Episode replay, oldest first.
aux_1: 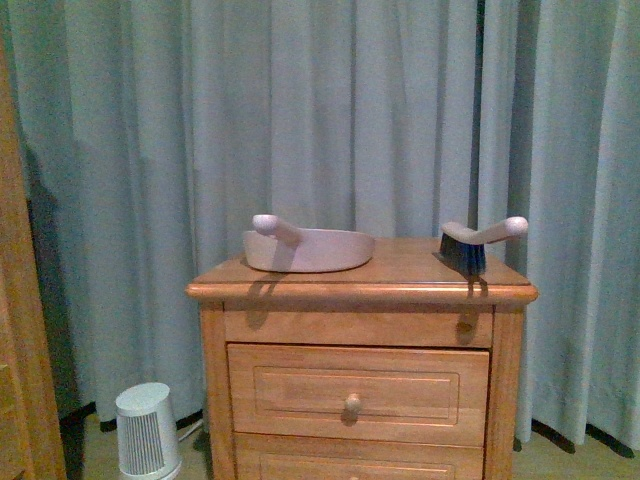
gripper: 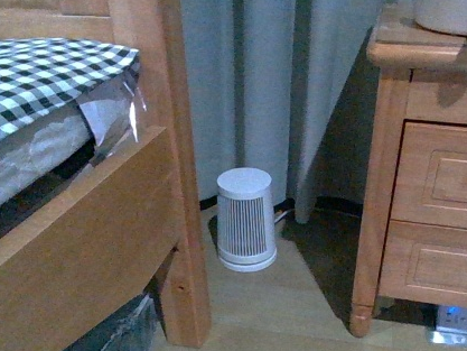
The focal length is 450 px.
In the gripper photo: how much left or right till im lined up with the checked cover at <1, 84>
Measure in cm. That's 23.1cm to the left.
